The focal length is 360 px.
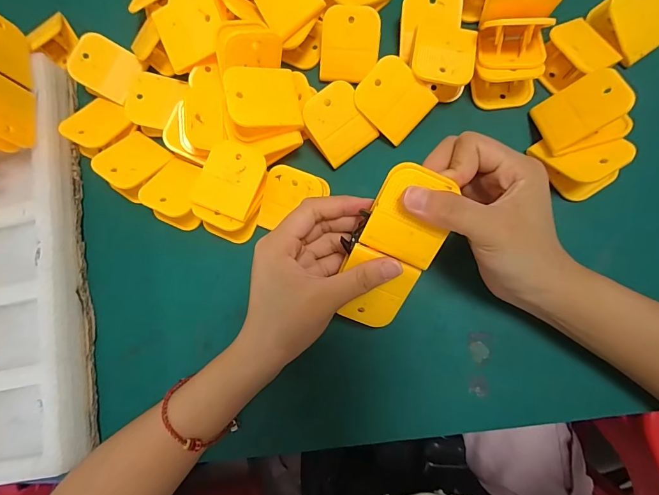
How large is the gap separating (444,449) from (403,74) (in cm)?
37.3

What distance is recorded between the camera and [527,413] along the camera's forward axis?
25.9cm

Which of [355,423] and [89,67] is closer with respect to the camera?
[355,423]

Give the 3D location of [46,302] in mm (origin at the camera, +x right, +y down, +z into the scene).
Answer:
(-223, 44, 286)

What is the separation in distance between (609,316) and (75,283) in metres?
0.393

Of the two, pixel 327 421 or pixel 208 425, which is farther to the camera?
pixel 327 421

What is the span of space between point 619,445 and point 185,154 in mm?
710

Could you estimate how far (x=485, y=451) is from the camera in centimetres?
39.0

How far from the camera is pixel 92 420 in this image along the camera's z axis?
0.294 m

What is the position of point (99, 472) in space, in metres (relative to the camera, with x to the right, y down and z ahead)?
(-0.152, 0.149, 0.238)

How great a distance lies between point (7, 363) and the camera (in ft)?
0.951

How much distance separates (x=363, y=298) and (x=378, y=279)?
0.030m

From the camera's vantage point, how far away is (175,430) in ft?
0.772

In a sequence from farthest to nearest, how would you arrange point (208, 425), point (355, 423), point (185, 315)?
point (185, 315) → point (355, 423) → point (208, 425)

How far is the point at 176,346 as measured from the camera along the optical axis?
11.55 inches

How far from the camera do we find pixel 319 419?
28.0 centimetres

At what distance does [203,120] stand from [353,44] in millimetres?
137

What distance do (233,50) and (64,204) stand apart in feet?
0.647

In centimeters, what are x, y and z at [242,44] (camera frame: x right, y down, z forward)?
(-6.5, -15.2, 27.2)

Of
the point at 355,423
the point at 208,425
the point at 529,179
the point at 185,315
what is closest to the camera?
the point at 529,179

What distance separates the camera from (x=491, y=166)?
0.215 m

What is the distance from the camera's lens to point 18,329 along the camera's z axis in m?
0.296

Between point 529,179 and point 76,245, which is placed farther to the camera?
point 76,245
